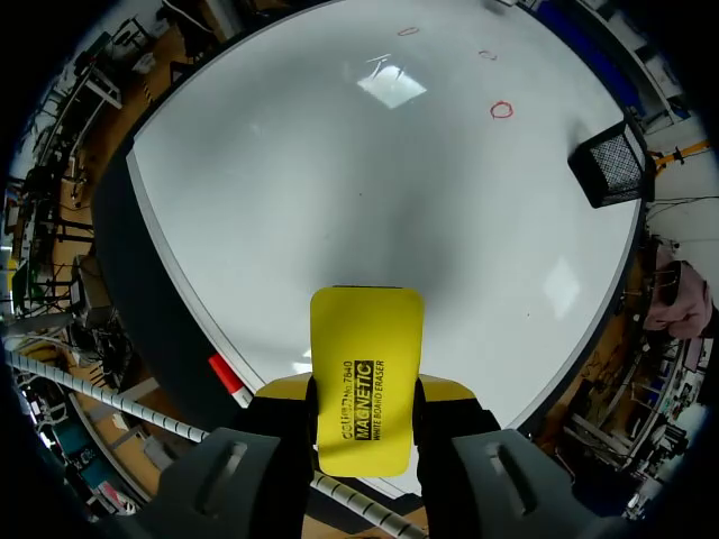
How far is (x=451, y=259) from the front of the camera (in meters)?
0.175

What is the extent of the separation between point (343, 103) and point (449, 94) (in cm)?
10.7

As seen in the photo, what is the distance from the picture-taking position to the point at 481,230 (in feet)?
0.574

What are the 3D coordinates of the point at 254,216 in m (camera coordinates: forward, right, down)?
(0.170, -0.088, -0.047)

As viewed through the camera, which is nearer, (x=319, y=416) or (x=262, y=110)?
(x=319, y=416)

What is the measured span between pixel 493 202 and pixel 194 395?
33.6 cm

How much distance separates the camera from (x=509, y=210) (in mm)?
176

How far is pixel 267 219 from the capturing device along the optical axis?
170 mm

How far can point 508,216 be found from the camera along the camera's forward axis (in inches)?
6.92

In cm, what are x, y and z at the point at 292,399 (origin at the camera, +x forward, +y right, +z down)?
(7.6, -2.7, 4.6)

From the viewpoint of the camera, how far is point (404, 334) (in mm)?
92

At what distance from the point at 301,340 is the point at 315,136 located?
16.6 cm

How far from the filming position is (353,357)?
3.54 inches

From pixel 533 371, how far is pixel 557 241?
0.431 ft

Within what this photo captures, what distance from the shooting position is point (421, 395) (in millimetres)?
83

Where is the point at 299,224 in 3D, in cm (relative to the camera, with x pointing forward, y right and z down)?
(17.1, -5.0, -3.8)

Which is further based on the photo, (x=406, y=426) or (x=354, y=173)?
(x=354, y=173)

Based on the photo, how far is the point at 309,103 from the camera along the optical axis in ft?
0.559

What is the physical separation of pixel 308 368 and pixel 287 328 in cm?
3.6

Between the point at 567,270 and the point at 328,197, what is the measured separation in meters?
0.243
